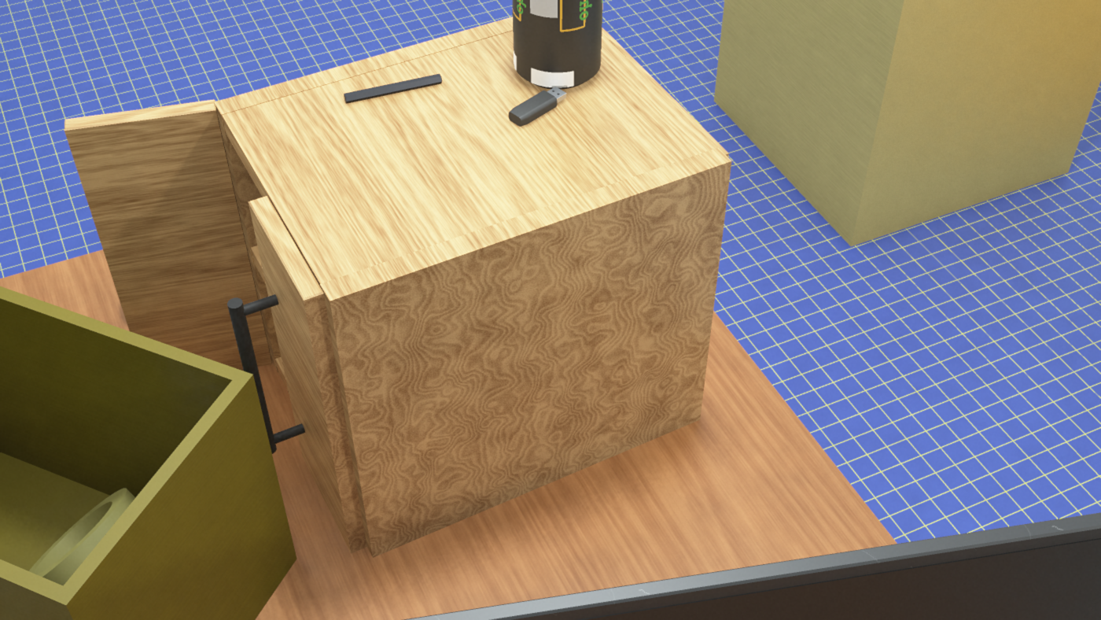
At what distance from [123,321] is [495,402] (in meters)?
0.441

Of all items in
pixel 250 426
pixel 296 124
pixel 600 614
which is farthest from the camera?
pixel 296 124

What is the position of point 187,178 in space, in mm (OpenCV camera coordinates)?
(-288, -104, 1039)

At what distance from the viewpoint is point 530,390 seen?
101.4 centimetres

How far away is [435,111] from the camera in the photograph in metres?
0.998

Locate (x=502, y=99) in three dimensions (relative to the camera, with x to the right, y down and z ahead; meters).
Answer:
(-0.037, -0.162, 1.009)

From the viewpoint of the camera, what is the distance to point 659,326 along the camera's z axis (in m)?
1.041

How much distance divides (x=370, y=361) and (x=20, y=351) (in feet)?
0.955

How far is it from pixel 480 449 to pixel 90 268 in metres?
0.504

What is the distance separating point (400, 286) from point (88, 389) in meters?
0.285

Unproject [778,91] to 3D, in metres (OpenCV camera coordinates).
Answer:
(0.467, -0.446, 2.682)

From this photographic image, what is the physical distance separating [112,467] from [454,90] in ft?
1.351

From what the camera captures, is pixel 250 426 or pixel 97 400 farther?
pixel 97 400

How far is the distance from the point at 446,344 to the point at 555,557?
228mm

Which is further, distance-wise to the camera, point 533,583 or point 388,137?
point 533,583

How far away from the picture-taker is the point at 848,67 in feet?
7.961

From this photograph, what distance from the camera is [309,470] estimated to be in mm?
1113

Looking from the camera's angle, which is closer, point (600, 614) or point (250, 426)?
point (600, 614)

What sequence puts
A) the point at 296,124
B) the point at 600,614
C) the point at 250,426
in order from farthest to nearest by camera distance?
1. the point at 296,124
2. the point at 250,426
3. the point at 600,614

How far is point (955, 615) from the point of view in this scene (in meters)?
0.610

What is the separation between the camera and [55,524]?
1.076m

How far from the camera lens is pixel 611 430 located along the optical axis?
1.103 metres

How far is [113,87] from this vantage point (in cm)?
300.0
